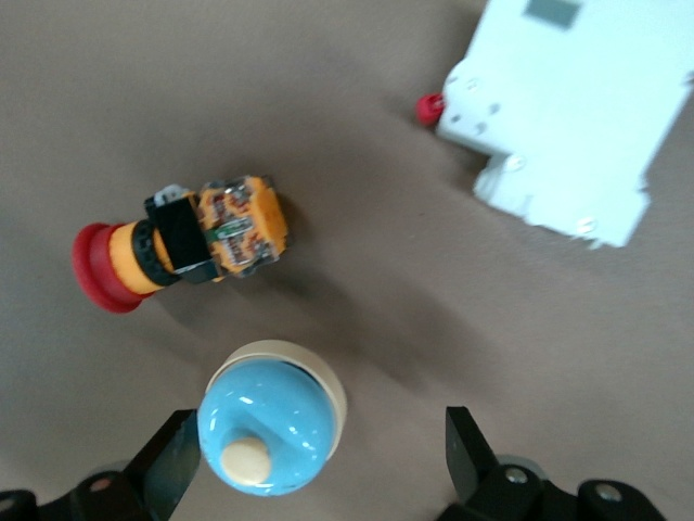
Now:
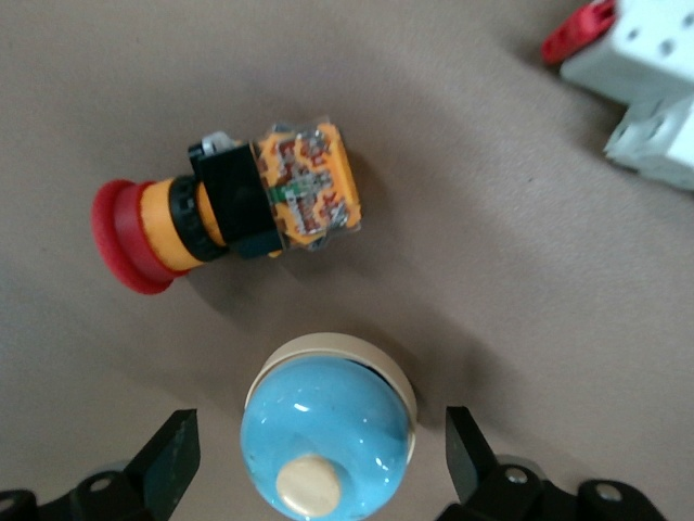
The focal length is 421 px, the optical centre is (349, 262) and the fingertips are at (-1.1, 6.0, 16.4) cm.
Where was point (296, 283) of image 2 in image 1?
[243, 299]
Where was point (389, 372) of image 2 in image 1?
[318, 371]
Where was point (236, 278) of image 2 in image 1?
[194, 296]
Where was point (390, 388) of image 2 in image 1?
[317, 384]
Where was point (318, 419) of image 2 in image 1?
[257, 410]
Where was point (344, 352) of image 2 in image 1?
[280, 355]
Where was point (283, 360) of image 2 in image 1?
[234, 362]
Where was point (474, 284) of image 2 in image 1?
[386, 297]
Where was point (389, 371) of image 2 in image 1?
[318, 370]
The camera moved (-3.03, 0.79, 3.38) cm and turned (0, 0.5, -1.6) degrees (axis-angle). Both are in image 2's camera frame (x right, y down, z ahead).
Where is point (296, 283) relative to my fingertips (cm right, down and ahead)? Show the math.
Match in image 1: (243, 299)
Lens distortion: small
With the camera's turn undone = (243, 299) rotated by (0, -0.5, 1.6) degrees = (238, 296)
Shift in x = 238 − 296 = -58 px
Pixels from centre = 238 − 349 = -111 px
Depth = (focal length × move right − pixels from centre × move ahead) ÷ shift = (421 × (-3.03) − (-111) × 3.38) ÷ (-58) = (-1275.63 − (-375.18)) ÷ (-58) = -900.45 ÷ (-58) = 15.5 cm
Right of the camera = (x − centre x) × depth ÷ focal length = (296 − 349) × 15.5 ÷ 421 = -2.0 cm
Down from the camera = (y − centre y) × depth ÷ focal length = (283 − 262) × 15.5 ÷ 421 = 0.8 cm
From the fingertips = (right, down, depth) − fingertips = (-2.0, 0.8, 15.5) − (-1.1, 6.0, 16.4) = (-0.9, -5.2, -0.9) cm
Between the fingers? no
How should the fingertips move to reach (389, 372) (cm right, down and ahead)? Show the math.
Match in image 1: (318, 371)
Lens distortion: small
With the camera's turn undone = (318, 371) rotated by (0, -0.5, 1.6) degrees = (311, 370)
Shift in x = 311 − 389 = -78 px
Pixels from centre = 311 − 349 = -38 px
Depth = (focal length × move right − pixels from centre × move ahead) ÷ shift = (421 × (-3.03) − (-38) × 3.38) ÷ (-78) = (-1275.63 − (-128.44)) ÷ (-78) = -1147.19 ÷ (-78) = 14.7 cm
Right of the camera = (x − centre x) × depth ÷ focal length = (389 − 349) × 14.7 ÷ 421 = 1.4 cm
Down from the camera = (y − centre y) × depth ÷ focal length = (372 − 262) × 14.7 ÷ 421 = 3.8 cm
From the fingertips = (right, down, depth) − fingertips = (1.4, 3.8, 14.7) − (-1.1, 6.0, 16.4) = (2.5, -2.2, -1.7) cm
Between the fingers? no
